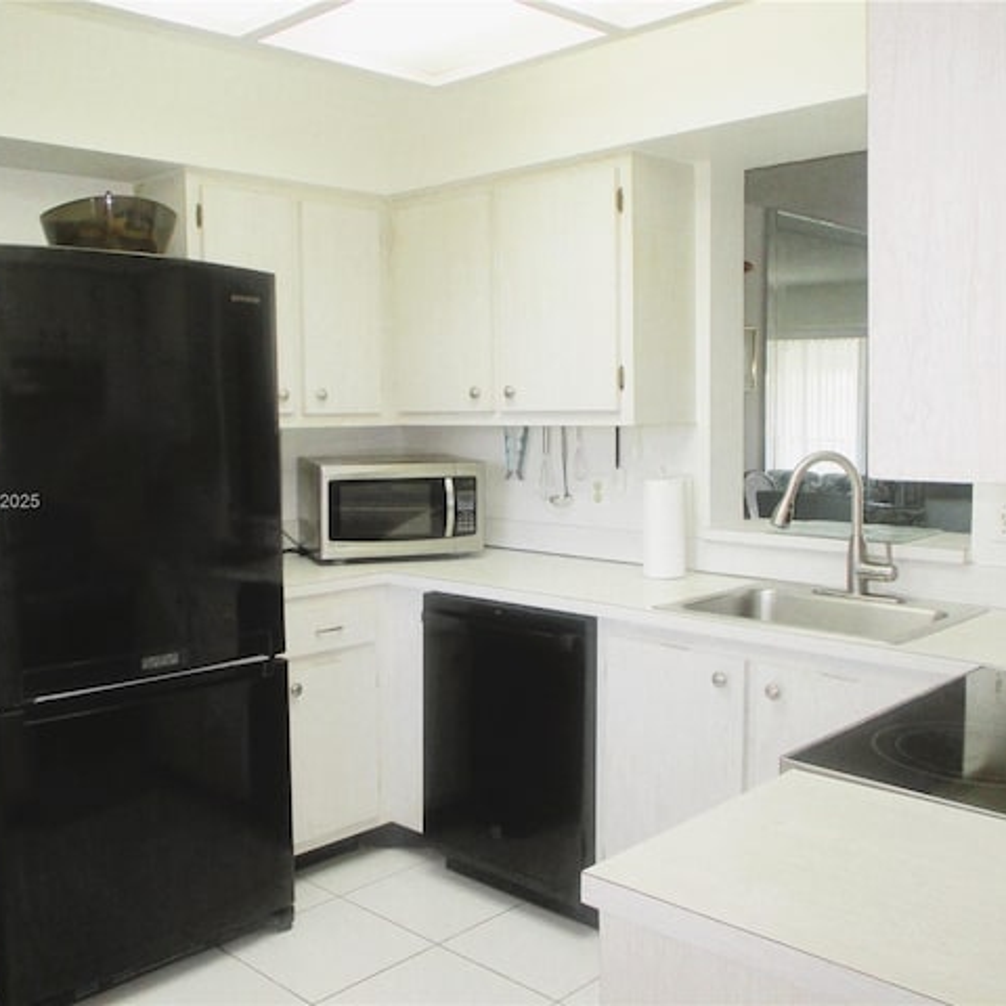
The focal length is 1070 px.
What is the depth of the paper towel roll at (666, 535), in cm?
302.7
